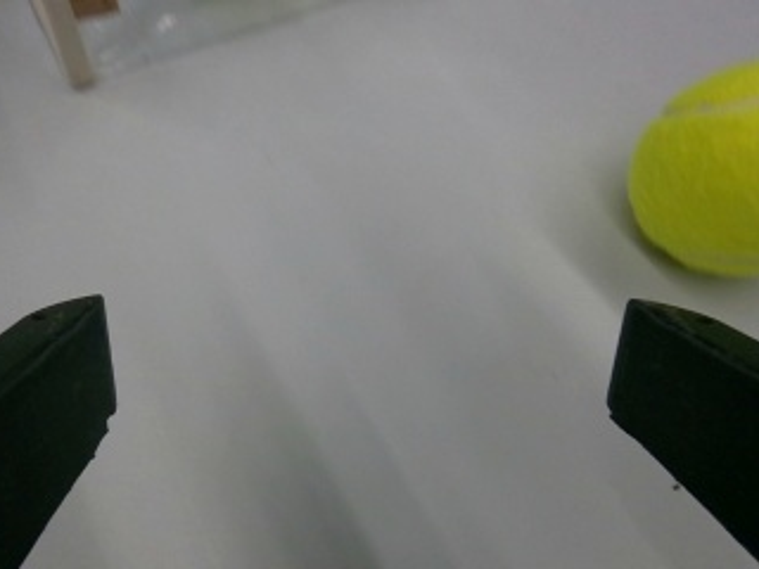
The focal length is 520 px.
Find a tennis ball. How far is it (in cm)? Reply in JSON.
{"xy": [724, 171], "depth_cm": 14.4}
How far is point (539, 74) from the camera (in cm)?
22.9
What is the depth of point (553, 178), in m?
0.202
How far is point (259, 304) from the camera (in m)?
0.177
